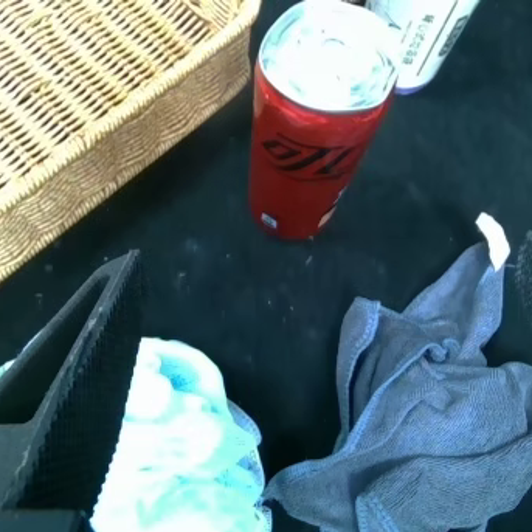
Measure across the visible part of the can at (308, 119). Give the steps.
True span ~ 5.3 cm
Edge pixels: (252, 116), (379, 123)
Apparent span = sqrt((379 - 252)**2 + (123 - 116)**2) = 127 px
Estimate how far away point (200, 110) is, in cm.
32.1
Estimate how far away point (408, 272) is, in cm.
32.6
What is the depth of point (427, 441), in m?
0.26
